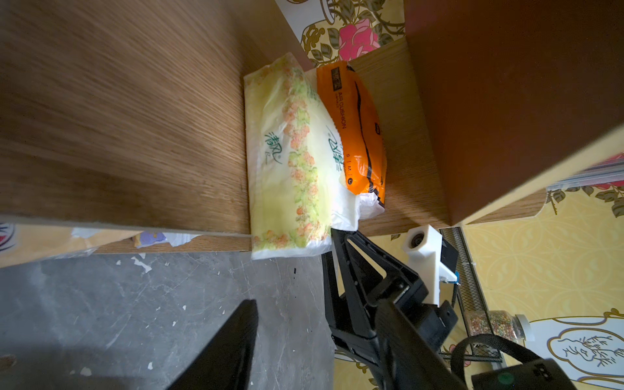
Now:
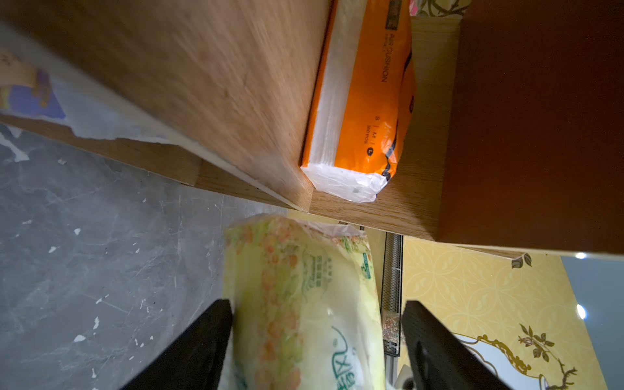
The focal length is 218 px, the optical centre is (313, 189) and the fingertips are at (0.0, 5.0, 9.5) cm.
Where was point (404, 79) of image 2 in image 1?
[361, 116]
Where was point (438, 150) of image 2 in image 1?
[424, 147]
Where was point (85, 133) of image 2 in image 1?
[176, 243]
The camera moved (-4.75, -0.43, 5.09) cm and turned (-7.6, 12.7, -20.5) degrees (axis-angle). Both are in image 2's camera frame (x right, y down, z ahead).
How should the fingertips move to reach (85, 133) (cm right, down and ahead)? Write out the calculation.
Match in image 1: (176, 243)
Lens distortion: small, but non-square pixels can throw off triangulation
Depth ≈ 10.9 cm
Right of the camera ≈ -11.5 cm
Down from the camera ≈ -2.6 cm
Offset = (right, down, depth) - fingertips = (-11.5, -2.6, 10.9) - (0.0, 5.0, 9.5) = (-11.5, -7.6, 1.4) cm
Between the fingers? no
